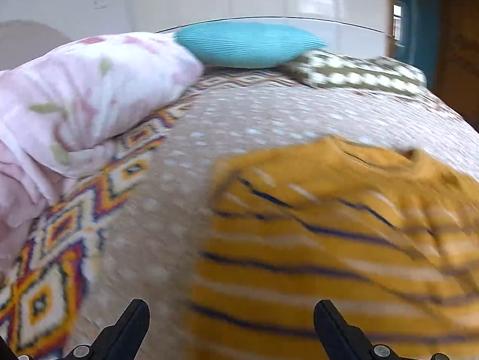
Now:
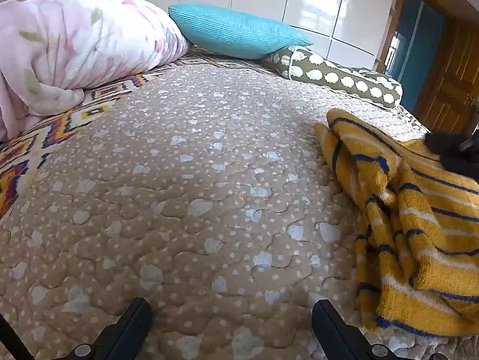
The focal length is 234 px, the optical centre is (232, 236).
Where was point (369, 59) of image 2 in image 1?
[379, 37]
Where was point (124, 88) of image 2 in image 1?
[155, 131]
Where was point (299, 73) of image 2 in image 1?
[321, 79]
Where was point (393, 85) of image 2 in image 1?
[413, 73]
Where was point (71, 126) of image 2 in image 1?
[115, 190]
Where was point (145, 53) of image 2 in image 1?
[166, 91]
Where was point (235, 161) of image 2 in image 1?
hidden
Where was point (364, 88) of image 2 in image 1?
[387, 82]
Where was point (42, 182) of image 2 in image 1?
[112, 271]
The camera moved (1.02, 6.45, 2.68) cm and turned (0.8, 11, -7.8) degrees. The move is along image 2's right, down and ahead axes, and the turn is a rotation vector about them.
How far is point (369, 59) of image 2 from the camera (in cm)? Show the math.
Match in image 1: (379, 37)
Lens distortion: too large to triangulate
Estimated depth ≈ 137.9 cm
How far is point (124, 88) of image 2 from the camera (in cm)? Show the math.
Match in image 1: (155, 131)
Lens distortion: too large to triangulate
Estimated depth ≈ 35.9 cm
